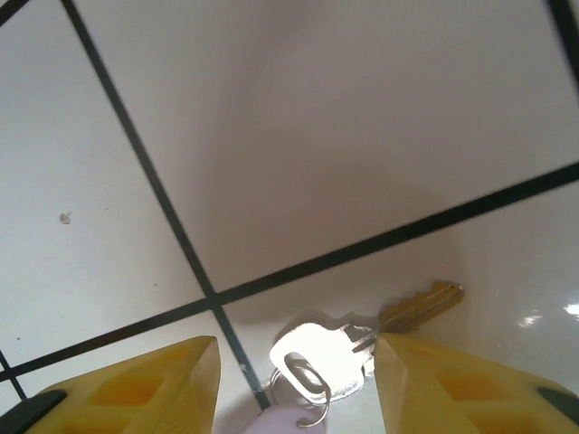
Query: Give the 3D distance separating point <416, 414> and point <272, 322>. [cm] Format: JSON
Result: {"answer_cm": 4.6}
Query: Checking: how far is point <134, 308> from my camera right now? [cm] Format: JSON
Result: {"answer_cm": 11.3}
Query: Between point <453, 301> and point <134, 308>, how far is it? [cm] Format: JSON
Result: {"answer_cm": 9.4}
